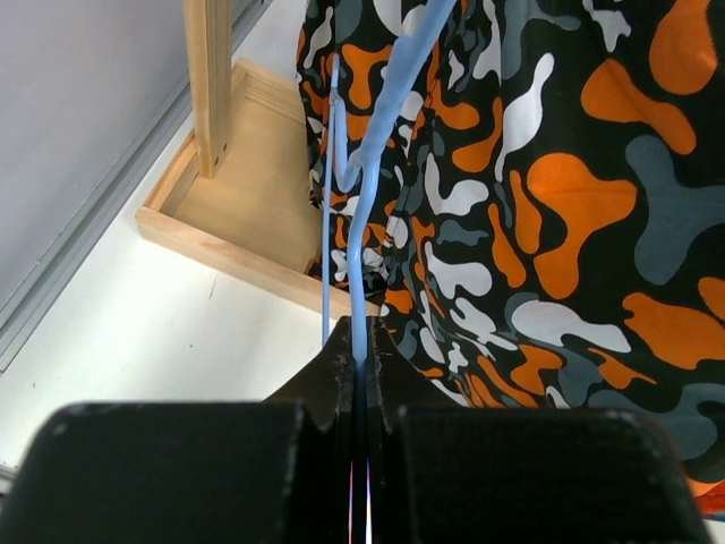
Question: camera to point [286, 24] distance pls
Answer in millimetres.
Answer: About 634 mm

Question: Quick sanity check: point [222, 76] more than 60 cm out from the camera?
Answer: No

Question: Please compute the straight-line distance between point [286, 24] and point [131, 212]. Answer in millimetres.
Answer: About 363 mm

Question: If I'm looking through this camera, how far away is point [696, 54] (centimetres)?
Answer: About 13.7 cm

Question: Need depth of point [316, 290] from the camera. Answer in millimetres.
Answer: About 471 mm

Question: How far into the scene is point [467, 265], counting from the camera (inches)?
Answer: About 10.2 in

